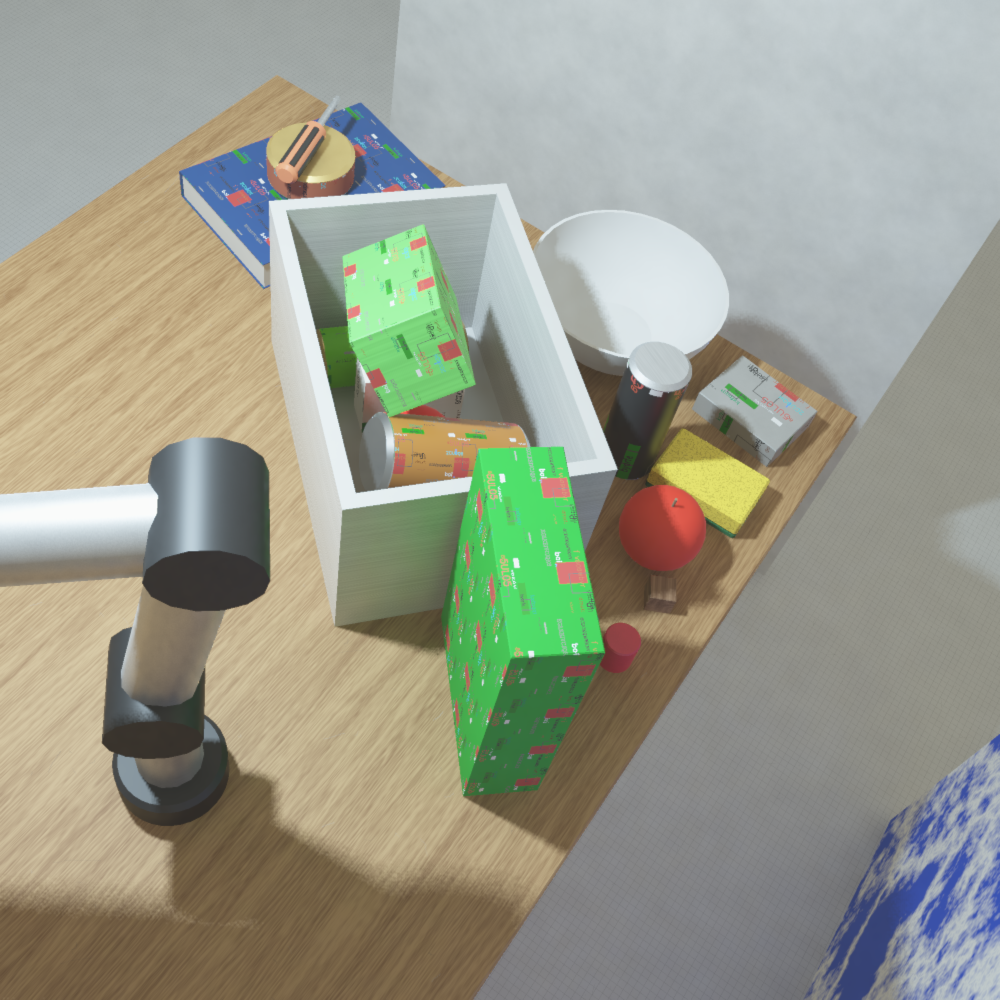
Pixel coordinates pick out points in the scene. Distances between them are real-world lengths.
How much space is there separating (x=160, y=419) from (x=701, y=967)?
94.2cm

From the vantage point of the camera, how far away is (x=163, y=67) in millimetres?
2225

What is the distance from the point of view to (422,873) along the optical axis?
83.7 cm

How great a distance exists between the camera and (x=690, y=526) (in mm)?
963

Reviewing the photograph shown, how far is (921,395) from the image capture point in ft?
6.693

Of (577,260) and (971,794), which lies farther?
(971,794)

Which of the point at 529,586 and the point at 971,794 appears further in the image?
the point at 971,794

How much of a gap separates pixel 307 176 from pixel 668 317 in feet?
1.224

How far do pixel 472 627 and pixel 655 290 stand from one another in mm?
500

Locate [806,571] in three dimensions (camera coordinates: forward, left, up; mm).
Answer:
(1799, -467, -109)

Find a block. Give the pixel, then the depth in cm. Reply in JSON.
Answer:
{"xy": [660, 594], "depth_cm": 97.0}

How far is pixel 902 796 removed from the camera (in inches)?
63.54

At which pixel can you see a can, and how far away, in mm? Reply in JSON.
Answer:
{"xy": [427, 448], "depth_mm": 881}

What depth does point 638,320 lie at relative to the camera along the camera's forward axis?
1.164 metres

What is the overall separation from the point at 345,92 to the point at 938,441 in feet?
4.166

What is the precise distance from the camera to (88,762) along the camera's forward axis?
0.846m

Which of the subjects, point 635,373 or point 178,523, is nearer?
point 178,523

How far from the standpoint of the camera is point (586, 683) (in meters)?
0.728

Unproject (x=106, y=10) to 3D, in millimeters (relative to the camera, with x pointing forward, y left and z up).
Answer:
(2293, 765, 952)
